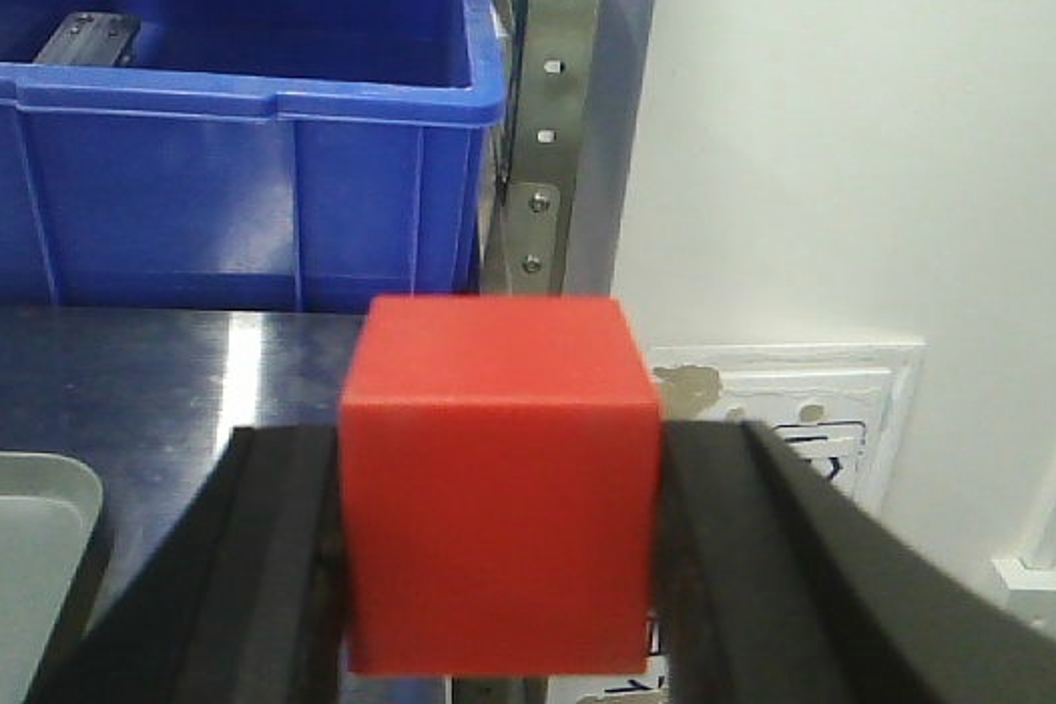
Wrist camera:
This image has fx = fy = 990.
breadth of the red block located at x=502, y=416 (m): 0.032
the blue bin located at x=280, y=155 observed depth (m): 0.515
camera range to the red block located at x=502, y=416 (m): 0.097
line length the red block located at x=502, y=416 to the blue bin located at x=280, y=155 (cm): 43.7
